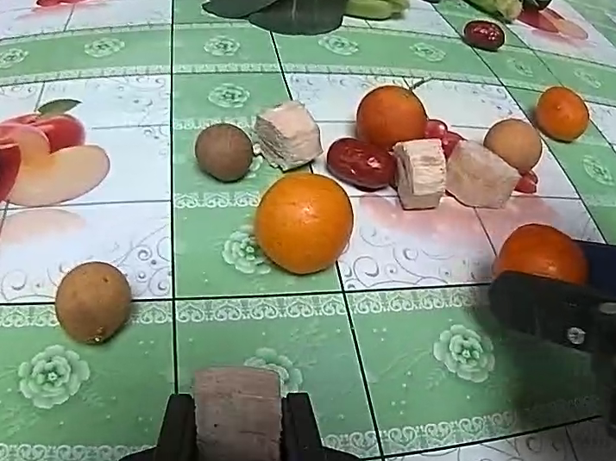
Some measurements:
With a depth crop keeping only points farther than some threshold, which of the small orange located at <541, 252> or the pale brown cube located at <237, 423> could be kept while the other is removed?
the small orange

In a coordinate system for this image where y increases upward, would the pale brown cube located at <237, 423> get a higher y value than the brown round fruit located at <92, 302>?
no

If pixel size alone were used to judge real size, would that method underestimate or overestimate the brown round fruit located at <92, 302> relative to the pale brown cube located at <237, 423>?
underestimate

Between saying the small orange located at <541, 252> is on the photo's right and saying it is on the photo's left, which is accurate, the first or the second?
the first

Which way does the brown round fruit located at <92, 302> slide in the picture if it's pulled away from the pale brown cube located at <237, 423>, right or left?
left

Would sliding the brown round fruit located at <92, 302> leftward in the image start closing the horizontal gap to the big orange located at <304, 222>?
no

